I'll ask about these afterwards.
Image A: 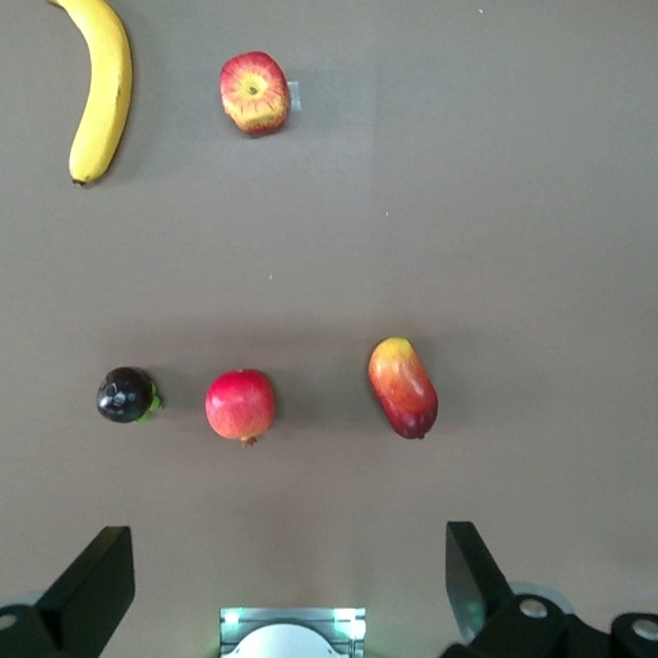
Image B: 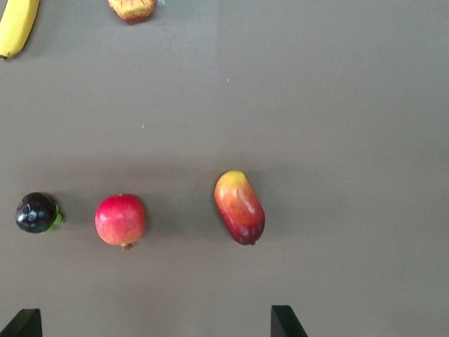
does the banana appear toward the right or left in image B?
left
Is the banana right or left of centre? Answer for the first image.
left
